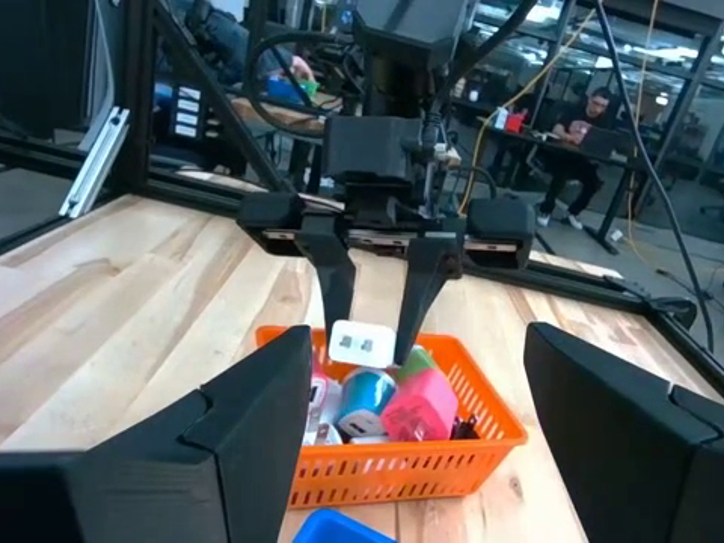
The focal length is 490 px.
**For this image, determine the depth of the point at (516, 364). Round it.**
19 inches

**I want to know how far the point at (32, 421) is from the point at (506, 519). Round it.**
11 inches

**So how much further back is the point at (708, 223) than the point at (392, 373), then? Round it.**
150 inches

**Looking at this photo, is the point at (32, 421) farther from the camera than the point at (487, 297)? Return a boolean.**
false

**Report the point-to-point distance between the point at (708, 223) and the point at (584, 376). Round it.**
199 inches

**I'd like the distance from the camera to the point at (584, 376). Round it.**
3 inches

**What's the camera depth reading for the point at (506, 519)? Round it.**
12 inches

